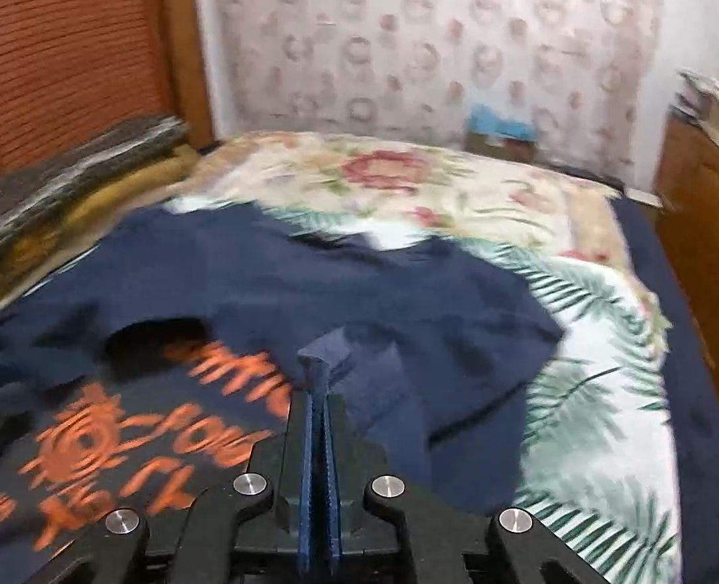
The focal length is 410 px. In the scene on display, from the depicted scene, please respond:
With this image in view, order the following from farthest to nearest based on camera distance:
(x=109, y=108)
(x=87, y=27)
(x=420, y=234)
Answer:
(x=109, y=108) → (x=87, y=27) → (x=420, y=234)

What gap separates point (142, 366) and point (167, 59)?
1.329 m

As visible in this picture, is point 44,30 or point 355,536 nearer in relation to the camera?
point 355,536

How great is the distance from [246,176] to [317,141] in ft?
1.191

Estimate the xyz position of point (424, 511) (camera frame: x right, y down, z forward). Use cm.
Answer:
(1.3, 4.1, 6.9)

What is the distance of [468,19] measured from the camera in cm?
157.1

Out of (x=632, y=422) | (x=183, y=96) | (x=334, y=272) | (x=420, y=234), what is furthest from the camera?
(x=183, y=96)

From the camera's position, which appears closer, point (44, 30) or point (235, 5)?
point (44, 30)

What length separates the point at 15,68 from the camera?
613 millimetres

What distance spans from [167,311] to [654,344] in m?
0.330

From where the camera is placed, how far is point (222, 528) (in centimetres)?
6.1

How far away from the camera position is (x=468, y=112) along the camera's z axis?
1838 millimetres

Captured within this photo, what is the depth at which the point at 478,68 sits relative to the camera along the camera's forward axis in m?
1.699

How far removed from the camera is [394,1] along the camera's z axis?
160.4 centimetres

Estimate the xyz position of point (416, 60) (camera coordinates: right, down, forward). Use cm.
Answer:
(30.5, -111.5, 175.9)

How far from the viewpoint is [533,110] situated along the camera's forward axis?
171.8 centimetres

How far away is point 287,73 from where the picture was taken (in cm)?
195.3

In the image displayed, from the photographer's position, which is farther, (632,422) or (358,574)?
(632,422)

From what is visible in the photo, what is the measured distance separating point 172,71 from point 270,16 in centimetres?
93.7

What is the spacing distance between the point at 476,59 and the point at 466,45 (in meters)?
0.077

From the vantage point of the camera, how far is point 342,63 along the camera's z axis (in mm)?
1857

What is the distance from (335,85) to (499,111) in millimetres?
839

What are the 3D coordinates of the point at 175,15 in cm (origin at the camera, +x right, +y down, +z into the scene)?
(-59.8, -96.4, 107.6)
